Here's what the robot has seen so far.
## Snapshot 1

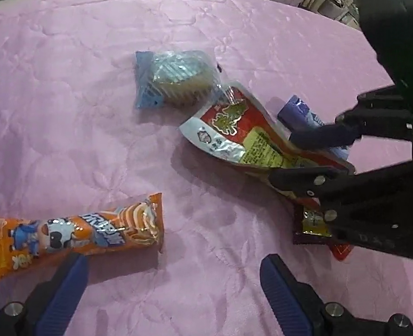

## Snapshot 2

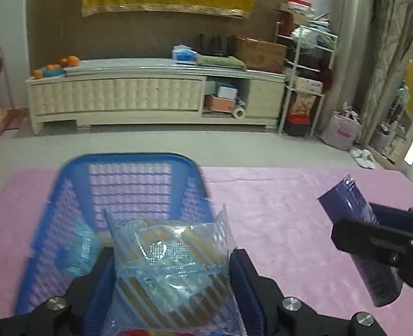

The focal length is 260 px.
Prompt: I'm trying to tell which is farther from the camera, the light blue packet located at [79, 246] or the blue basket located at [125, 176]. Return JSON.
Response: {"answer": "blue basket"}

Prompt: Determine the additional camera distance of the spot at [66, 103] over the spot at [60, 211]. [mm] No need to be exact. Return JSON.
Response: {"answer_mm": 1154}

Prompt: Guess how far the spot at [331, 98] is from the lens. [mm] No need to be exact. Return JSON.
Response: {"answer_mm": 1750}

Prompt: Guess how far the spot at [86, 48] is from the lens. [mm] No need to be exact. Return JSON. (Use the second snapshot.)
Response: {"answer_mm": 1557}

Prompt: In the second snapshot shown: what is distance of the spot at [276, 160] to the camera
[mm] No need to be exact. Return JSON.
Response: {"answer_mm": 1533}

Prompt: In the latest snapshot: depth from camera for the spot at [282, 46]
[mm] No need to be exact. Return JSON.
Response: {"answer_mm": 1600}

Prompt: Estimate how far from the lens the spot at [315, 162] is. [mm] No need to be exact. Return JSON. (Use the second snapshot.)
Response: {"answer_mm": 1594}

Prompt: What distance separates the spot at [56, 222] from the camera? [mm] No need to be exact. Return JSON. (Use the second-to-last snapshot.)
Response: {"answer_mm": 112}

